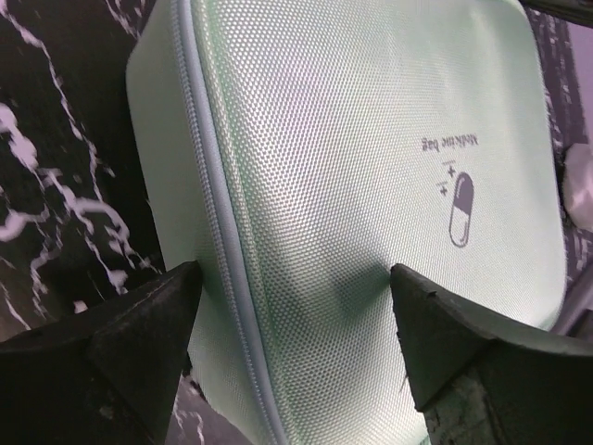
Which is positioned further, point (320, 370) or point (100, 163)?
point (100, 163)

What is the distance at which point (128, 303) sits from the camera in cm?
9.8

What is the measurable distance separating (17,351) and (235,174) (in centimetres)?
7.3

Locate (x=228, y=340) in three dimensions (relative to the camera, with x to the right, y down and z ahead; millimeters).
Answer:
(-26, 42, 133)

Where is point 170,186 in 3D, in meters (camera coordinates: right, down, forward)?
(-0.052, -0.016, 0.147)

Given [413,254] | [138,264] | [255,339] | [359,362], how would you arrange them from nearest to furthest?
[255,339]
[359,362]
[413,254]
[138,264]

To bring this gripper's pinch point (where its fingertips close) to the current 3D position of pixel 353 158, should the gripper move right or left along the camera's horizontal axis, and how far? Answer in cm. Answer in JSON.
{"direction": "right", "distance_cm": 2.4}

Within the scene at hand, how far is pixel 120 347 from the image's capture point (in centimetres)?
8.3

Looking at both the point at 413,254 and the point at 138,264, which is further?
the point at 138,264

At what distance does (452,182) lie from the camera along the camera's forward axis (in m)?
0.19

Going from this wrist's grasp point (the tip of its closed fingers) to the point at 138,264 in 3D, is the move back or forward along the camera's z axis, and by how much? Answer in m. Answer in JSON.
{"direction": "forward", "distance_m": 0.037}

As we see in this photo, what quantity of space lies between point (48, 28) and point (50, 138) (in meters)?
0.05

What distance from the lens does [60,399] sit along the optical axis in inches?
2.47

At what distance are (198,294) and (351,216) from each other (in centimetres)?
6.8

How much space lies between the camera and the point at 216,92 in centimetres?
11.2

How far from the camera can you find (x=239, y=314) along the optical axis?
0.12 metres

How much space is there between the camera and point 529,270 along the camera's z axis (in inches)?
9.20

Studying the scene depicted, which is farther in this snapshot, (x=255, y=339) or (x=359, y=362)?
(x=359, y=362)

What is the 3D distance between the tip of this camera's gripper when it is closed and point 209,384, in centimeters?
7.0

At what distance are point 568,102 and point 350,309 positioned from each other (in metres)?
0.57

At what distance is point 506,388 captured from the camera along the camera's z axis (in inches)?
2.61

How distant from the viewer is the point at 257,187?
117 mm

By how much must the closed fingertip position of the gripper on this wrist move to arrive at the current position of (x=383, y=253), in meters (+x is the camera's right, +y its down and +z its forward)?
(0.037, -0.008, 0.001)

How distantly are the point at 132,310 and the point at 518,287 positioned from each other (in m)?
0.22

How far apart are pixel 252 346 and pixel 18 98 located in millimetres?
152

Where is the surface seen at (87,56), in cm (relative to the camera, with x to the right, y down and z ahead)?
(-10.4, -8.4, 17.6)

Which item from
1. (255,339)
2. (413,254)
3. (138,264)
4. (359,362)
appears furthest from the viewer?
(138,264)
